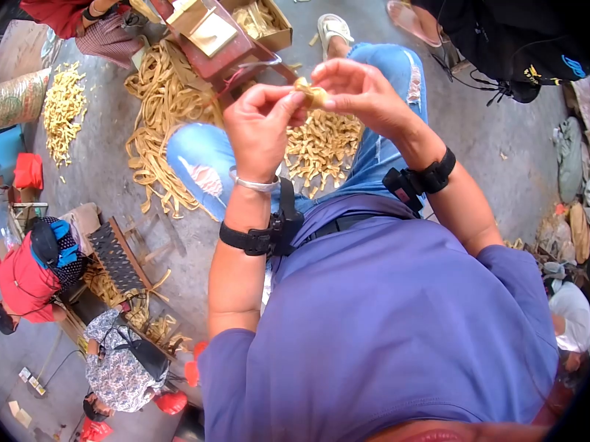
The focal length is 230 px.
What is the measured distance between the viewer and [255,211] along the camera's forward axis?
25.1cm

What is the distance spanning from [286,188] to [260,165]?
0.815 ft

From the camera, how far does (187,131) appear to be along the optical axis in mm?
345

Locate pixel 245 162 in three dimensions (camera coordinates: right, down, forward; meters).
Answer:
(-0.050, -0.059, 0.220)

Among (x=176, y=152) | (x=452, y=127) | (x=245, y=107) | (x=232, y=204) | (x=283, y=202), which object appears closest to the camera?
(x=245, y=107)

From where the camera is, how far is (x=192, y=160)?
34.3 cm

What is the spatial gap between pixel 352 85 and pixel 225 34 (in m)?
0.281

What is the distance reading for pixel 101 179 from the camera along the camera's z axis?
924 mm

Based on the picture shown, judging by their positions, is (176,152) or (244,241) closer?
(244,241)

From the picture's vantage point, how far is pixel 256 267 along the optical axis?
11.10 inches

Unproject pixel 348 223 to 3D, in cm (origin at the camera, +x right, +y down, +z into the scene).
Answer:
(8.3, 0.4, 34.6)

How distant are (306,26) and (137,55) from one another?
0.745 metres

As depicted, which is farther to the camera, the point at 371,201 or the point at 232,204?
the point at 371,201

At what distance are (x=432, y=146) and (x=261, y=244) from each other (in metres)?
0.244

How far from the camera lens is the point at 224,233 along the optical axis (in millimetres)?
264

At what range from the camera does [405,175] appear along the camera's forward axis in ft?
0.912

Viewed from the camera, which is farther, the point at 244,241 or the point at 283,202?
the point at 283,202

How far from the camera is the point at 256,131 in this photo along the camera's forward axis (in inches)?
8.30

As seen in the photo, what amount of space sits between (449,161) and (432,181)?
3.6 cm

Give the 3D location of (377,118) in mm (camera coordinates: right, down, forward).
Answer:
(94, -113, 223)

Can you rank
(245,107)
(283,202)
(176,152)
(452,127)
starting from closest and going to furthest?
(245,107) < (176,152) < (283,202) < (452,127)

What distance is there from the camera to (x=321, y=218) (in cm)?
36.4

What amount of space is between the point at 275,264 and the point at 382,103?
1.027 ft
